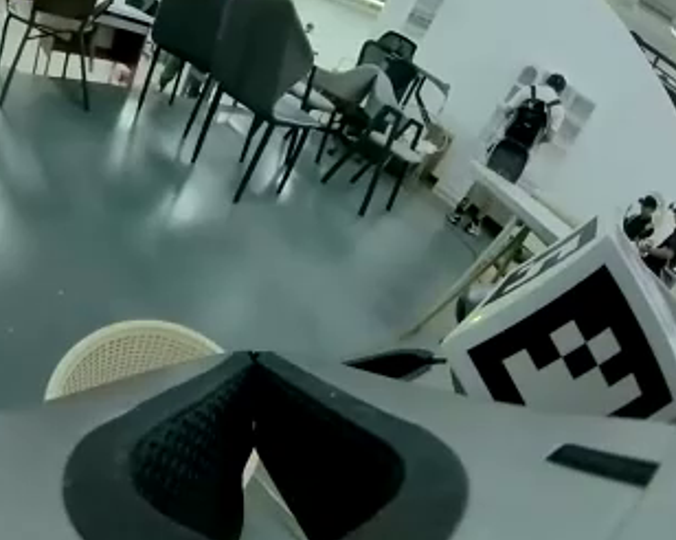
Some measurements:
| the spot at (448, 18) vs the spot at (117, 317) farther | The spot at (448, 18). |
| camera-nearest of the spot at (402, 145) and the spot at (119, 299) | The spot at (119, 299). |
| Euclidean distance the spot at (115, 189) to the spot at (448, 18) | 4.831 m. |
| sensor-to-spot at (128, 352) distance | 0.449 m. |
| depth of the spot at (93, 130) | 1.125 m. |
